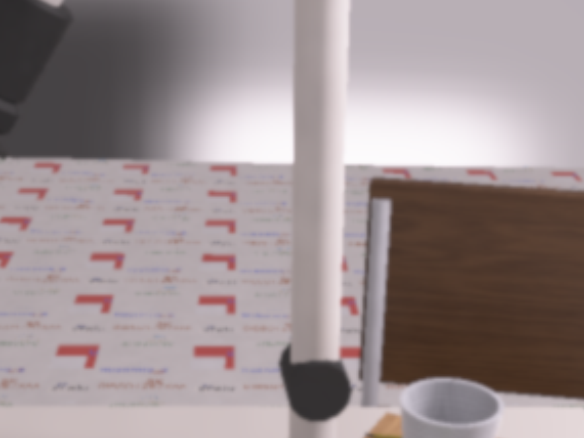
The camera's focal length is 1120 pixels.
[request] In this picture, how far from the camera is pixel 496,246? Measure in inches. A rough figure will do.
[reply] approx. 67 inches
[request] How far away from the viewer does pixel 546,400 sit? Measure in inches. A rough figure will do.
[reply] approx. 113 inches
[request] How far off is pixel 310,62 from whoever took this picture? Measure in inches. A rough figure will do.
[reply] approx. 33 inches
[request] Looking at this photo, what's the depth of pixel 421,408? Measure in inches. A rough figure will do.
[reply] approx. 30 inches
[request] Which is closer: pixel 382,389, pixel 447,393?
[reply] pixel 447,393
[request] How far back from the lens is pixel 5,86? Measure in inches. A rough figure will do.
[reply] approx. 31 inches
